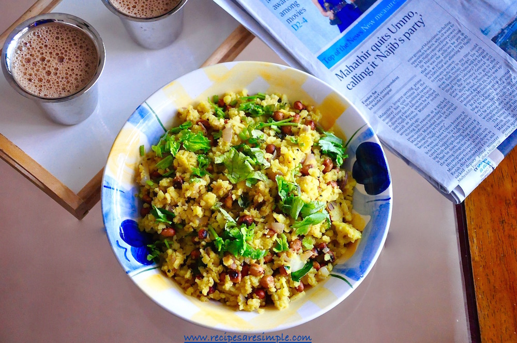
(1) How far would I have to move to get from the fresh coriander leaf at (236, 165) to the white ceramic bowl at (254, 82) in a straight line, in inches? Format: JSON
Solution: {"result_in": 3.2}
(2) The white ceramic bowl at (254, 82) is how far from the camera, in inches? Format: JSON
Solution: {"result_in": 20.0}
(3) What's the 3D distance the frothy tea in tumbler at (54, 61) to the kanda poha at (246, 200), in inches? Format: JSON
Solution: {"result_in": 7.7}
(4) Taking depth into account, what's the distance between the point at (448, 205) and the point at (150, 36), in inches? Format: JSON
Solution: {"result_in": 12.3}
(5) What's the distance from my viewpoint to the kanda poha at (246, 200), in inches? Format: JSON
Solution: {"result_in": 18.4}
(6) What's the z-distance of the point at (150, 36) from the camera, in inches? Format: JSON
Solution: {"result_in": 21.1}
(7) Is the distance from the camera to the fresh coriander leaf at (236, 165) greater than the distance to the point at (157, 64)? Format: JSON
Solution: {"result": false}
